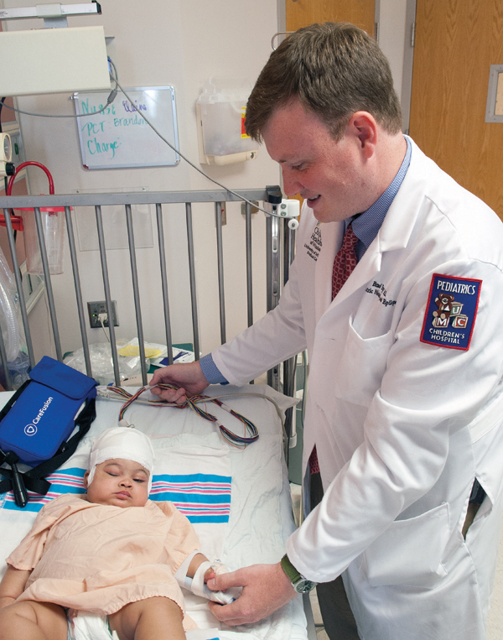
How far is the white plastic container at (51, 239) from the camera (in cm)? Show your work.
Edge pixels: (40, 207), (43, 274)
True size ≈ 29.1 cm
Apparent size = √((43 − 40)² + (274 − 207)²) = 67 px
Focal length ≈ 530 px
Depth = focal length × true size ÷ apparent size = 530 × 29.1 ÷ 67 = 230.2 cm
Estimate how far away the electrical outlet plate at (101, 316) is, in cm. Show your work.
Edge pixels: (88, 314), (117, 314)
True size ≈ 16.0 cm
Apparent size = 117 − 88 = 29 px
Depth = focal length × true size ÷ apparent size = 530 × 16.0 ÷ 29 = 292.4 cm
